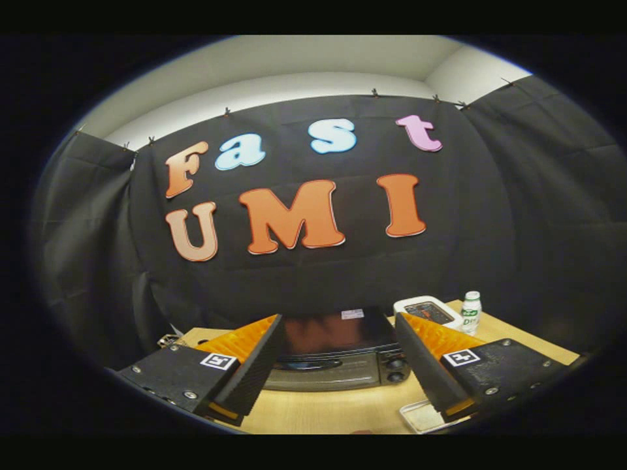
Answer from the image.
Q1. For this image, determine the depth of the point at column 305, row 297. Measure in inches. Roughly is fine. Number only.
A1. 33

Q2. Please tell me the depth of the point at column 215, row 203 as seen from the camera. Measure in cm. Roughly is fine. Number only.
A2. 89

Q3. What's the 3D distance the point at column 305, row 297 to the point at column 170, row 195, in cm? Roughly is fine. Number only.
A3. 90

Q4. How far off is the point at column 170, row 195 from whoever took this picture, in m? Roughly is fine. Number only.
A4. 0.92

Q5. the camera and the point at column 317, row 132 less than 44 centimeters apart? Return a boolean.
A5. false

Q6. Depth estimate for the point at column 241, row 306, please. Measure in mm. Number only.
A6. 879

